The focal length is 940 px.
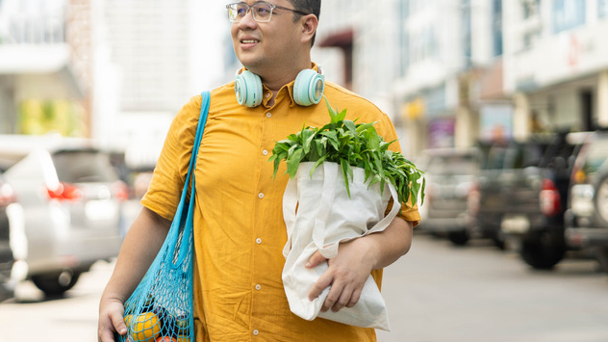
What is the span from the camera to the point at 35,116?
66091 mm

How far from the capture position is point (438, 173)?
20.0 metres

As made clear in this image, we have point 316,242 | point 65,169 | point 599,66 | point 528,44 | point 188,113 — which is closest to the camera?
point 316,242

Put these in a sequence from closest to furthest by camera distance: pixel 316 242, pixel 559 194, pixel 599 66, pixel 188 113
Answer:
pixel 316 242 < pixel 188 113 < pixel 559 194 < pixel 599 66

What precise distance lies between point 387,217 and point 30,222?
858 cm

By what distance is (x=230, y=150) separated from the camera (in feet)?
8.33

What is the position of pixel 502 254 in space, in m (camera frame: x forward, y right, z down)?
(17.48, 3.65, 1.54)

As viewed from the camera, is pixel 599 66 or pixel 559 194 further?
pixel 599 66

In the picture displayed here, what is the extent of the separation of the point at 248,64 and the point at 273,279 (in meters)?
0.59

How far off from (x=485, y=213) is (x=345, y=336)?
1373 centimetres

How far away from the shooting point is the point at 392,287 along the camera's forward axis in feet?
39.8

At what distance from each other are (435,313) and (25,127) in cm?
5820

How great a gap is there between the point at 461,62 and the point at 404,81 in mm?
9058

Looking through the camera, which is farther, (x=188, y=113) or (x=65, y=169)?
(x=65, y=169)

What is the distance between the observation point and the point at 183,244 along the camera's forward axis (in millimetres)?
2582

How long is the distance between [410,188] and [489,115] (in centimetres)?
3213

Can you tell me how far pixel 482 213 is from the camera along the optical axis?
52.6ft

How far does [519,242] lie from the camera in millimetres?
14286

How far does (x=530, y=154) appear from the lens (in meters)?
15.4

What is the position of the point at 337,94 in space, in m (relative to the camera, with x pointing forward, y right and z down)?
(2.65, 0.09, -0.21)

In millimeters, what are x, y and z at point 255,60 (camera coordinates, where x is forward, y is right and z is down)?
(2567, -132, -301)

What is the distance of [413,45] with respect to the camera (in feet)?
146

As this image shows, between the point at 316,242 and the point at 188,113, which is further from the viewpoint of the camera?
the point at 188,113
